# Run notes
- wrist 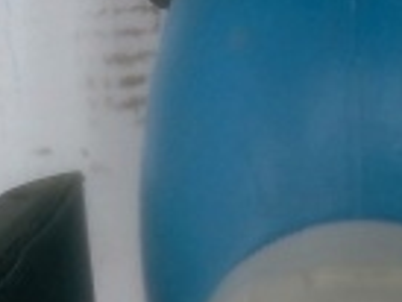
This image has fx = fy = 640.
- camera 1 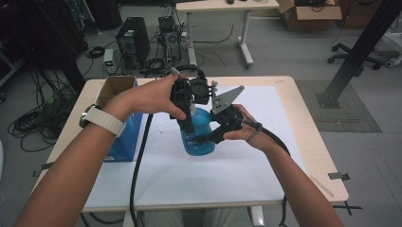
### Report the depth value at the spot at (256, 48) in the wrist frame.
0.065 m

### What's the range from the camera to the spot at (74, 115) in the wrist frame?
0.334 m

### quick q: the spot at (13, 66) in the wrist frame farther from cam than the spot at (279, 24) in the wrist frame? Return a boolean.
true

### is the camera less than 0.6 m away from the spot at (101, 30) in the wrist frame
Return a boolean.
true

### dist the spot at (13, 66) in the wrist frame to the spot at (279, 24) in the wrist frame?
0.289 m

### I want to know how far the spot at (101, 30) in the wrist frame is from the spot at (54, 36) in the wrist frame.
0.025 m

